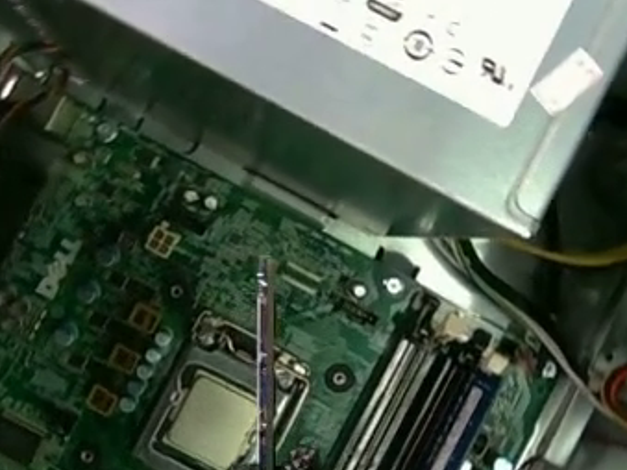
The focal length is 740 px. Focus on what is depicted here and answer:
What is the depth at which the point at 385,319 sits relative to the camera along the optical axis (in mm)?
306

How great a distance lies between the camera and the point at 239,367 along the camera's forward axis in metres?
0.293

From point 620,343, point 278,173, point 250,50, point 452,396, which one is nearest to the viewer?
point 250,50

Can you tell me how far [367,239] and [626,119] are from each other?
0.124m

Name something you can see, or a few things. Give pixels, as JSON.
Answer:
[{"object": "ram", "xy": [263, 356]}]

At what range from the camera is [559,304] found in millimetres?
328

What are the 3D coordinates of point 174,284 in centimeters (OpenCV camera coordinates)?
(-5.6, 2.0, 29.4)

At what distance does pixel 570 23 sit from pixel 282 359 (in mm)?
177

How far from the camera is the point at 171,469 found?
11.35 inches

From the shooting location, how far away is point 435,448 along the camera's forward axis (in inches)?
11.50

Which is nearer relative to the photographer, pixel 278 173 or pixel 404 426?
pixel 278 173

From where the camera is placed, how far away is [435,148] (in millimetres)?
163

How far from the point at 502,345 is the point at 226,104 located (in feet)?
0.580

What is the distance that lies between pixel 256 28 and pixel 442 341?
0.180 metres

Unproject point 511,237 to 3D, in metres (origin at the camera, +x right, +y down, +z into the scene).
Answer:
(0.044, 0.000, 0.172)

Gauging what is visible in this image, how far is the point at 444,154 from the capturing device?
163 millimetres

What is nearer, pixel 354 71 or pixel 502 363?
pixel 354 71

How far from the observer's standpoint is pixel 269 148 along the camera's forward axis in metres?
0.224
